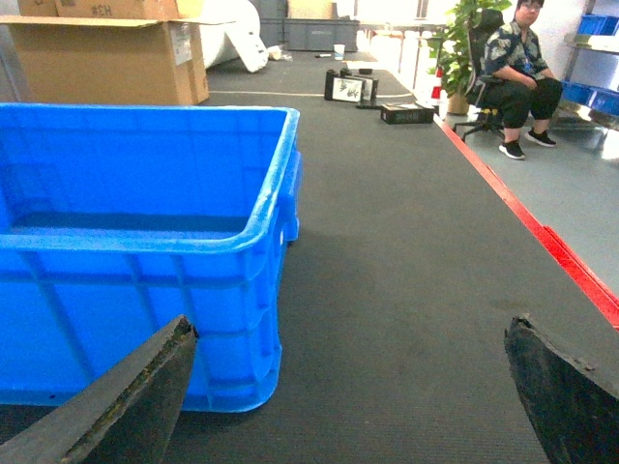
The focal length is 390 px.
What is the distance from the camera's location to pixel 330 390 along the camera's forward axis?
0.34m

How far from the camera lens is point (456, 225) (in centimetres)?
60.1

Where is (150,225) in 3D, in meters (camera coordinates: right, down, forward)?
(-0.239, -0.020, 0.556)

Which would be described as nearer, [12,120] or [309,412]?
[309,412]

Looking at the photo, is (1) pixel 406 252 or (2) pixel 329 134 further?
(2) pixel 329 134

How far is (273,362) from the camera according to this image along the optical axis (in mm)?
317

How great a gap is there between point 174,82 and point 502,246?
94.7 centimetres

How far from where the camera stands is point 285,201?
343mm

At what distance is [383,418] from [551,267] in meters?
0.33

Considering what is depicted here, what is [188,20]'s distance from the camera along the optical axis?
1.05 metres

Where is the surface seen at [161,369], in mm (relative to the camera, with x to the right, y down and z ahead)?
(-34, 28, 83)

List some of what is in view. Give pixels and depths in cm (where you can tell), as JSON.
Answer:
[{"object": "box", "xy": [146, 271], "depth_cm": 23.4}, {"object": "chair", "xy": [479, 56]}]

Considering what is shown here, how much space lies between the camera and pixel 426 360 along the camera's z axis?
0.37 meters

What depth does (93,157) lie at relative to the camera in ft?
1.72

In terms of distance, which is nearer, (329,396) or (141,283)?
(141,283)

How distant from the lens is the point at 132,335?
0.876 feet

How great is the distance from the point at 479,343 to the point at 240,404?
238 mm

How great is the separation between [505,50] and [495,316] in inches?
121.58
